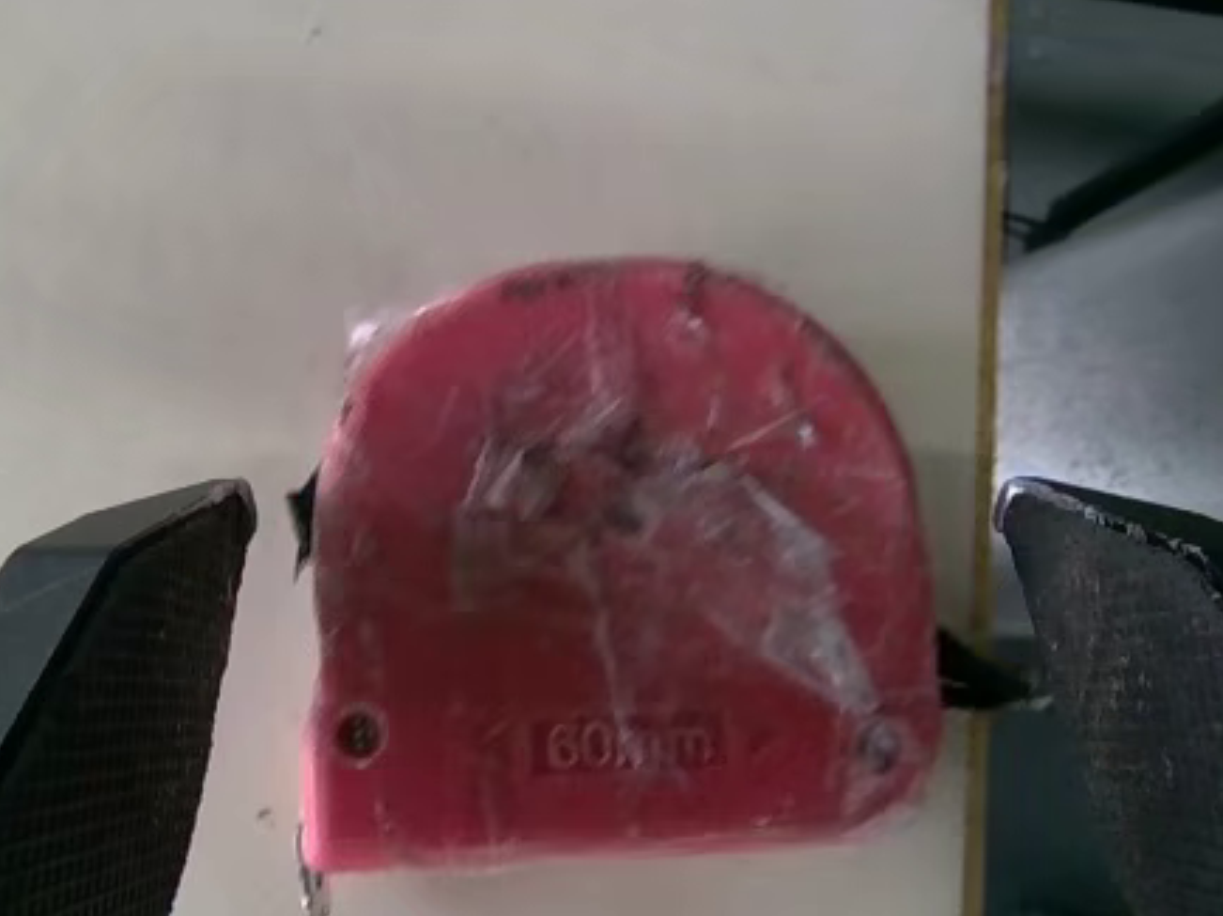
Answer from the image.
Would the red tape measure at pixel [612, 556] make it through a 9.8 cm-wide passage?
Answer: yes
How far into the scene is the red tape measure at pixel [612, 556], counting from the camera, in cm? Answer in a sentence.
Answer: Seen from the camera, the red tape measure at pixel [612, 556] lies at a depth of 9.6 cm.
